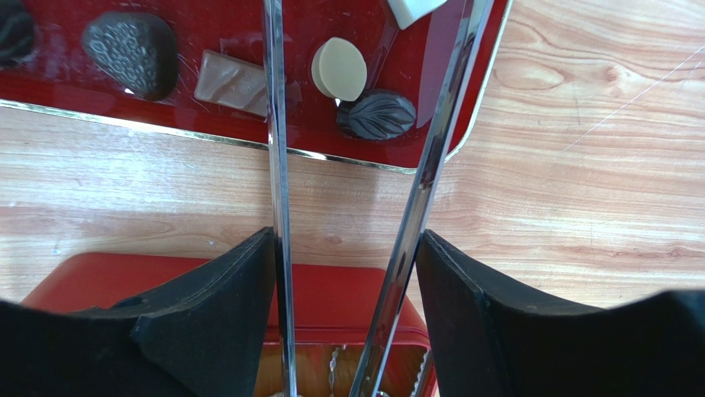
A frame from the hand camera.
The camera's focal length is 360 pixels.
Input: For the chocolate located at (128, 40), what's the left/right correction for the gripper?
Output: Left 80 millimeters.
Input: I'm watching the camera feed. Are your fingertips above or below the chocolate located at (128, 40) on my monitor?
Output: Below.
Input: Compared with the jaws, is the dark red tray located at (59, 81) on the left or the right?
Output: Left.
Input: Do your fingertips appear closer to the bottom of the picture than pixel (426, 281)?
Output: No.
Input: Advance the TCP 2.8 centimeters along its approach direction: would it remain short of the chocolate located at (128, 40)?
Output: Yes.
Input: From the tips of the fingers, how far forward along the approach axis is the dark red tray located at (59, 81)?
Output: 43 millimeters.
